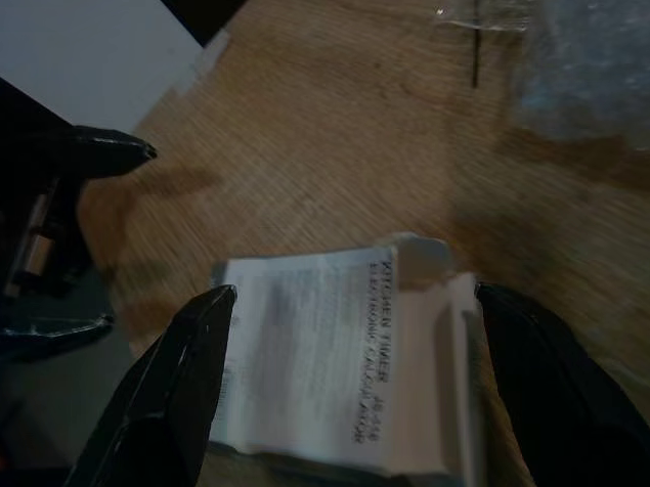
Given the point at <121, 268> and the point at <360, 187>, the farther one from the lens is the point at <121, 268>.
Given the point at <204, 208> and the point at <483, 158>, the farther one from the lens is the point at <204, 208>.
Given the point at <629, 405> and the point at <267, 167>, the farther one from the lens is the point at <267, 167>.
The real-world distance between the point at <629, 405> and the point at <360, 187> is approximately 12.7 cm.
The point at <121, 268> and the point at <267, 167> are 10.5 cm apart.
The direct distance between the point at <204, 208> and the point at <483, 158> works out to 14.5 cm.
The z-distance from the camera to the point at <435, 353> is 11.4 cm.
